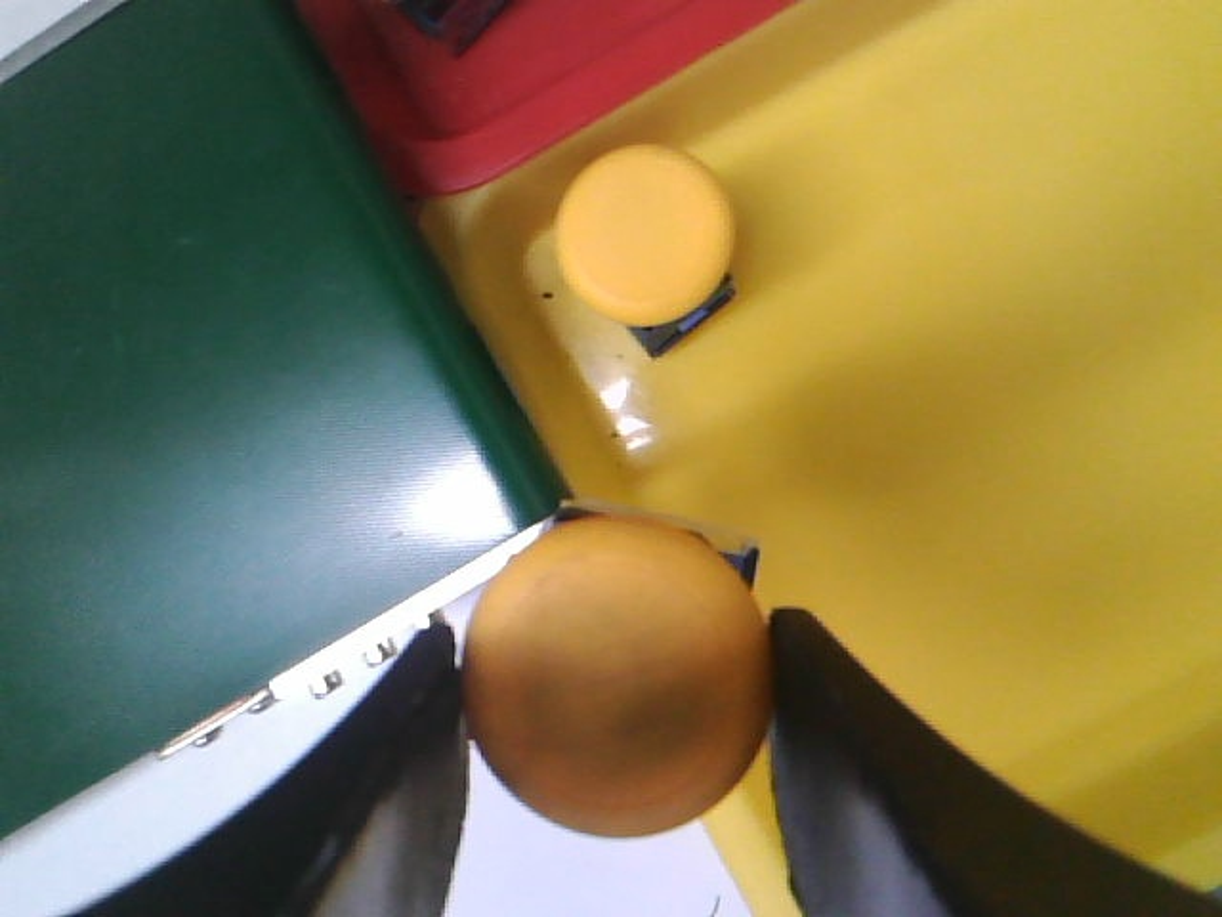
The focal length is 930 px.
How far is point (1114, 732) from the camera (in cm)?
26.4
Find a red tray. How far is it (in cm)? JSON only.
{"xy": [451, 123], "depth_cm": 27.0}
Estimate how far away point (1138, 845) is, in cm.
25.7
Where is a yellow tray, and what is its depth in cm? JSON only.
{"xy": [951, 392], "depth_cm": 26.8}
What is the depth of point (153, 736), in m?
0.216
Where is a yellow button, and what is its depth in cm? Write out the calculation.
Position in the image: (646, 218)
Opposite edges: (644, 146), (644, 325)
Span in pixels = 325 − 146 = 179 px
Actual span ≈ 3.8 cm
Distance = focal length × actual span / span in pixels = 930 × 3.8 / 179 = 19.7 cm
